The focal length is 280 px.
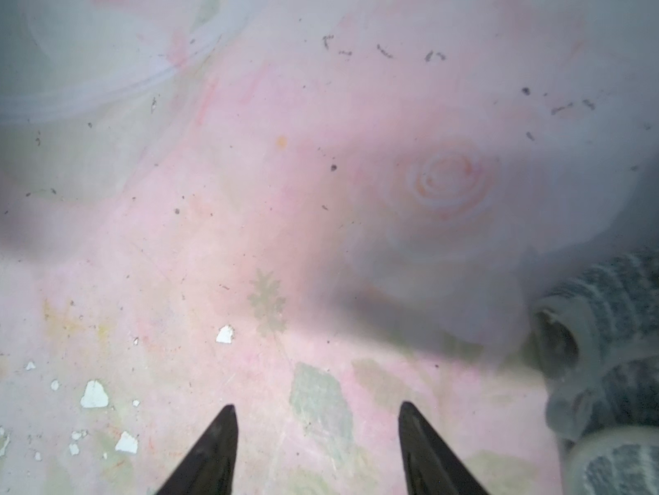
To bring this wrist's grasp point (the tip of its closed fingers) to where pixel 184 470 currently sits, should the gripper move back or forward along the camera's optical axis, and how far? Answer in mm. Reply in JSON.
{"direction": "back", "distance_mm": 30}

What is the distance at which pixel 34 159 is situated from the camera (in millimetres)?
172

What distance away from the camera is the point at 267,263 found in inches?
6.02

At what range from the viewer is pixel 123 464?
0.160m

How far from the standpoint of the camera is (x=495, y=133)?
0.466ft

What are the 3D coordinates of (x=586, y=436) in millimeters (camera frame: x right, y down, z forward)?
(115, 79, 134)

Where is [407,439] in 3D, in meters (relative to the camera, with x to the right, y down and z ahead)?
(0.023, 0.053, 0.084)

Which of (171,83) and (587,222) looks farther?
(171,83)

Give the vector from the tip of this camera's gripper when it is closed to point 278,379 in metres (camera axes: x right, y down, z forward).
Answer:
(-0.021, 0.016, 0.057)

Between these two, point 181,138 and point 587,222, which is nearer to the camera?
point 587,222

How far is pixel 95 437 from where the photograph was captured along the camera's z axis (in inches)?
6.42

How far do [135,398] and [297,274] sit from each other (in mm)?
126

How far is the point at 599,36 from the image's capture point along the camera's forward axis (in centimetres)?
13.8

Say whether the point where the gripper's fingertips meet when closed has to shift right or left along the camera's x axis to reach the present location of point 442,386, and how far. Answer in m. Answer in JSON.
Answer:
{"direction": "right", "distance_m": 0.063}

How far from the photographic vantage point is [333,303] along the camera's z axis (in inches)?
5.85

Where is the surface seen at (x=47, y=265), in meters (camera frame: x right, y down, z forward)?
(-0.188, 0.011, 0.169)

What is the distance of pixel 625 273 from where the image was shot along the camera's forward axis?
12.7 centimetres

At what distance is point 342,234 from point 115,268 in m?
0.143

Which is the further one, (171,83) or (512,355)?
(171,83)

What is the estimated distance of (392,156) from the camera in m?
0.147

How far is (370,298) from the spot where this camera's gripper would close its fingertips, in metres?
0.066

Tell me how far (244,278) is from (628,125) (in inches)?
7.64

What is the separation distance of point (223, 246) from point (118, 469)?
0.148m

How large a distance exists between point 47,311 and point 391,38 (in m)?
0.260

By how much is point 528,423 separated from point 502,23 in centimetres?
17.8
